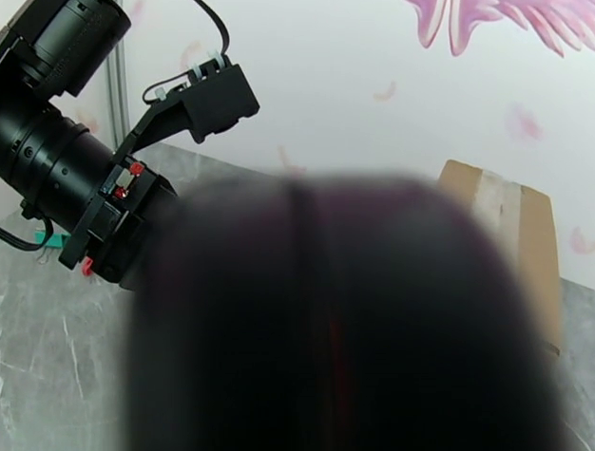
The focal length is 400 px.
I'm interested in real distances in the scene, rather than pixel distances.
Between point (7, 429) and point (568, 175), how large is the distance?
0.725 metres

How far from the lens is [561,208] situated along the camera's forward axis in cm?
47.0

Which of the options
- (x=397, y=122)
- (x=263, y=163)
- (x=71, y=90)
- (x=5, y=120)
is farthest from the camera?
(x=263, y=163)

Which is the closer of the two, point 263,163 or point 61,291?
point 61,291

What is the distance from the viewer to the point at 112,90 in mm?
712

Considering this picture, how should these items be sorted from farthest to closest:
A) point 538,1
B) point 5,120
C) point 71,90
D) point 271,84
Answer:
point 271,84 > point 538,1 > point 71,90 > point 5,120

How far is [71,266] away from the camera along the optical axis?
178 mm

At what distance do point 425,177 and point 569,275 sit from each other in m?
0.286

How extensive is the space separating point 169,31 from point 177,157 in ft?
0.767

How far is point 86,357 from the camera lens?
352 mm

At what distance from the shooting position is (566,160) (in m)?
0.439

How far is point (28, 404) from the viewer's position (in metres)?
0.290

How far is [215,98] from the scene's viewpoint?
218 millimetres

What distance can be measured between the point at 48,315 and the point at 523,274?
0.478m

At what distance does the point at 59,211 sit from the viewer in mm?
193

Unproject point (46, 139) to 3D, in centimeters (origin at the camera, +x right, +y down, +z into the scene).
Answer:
(-13.8, -4.6, 18.3)

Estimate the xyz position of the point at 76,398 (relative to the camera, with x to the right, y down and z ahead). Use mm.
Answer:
(-212, 168, 311)

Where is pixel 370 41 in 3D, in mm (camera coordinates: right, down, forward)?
(98, -246, 490)

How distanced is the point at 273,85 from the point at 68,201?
45.5 centimetres

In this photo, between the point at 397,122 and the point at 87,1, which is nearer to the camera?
the point at 87,1

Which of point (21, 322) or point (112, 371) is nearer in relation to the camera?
point (112, 371)

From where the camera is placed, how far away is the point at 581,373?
0.366 meters

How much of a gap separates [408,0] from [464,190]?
0.268m
